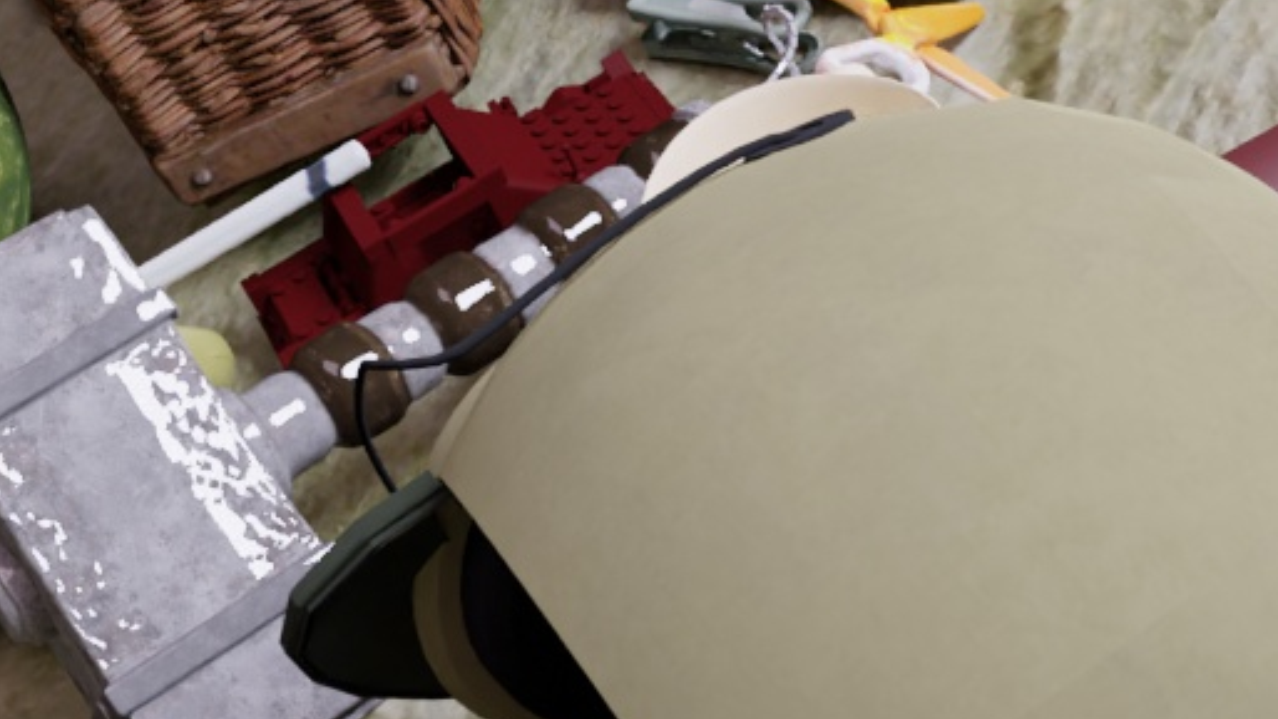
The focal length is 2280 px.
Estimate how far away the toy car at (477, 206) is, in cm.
81.1
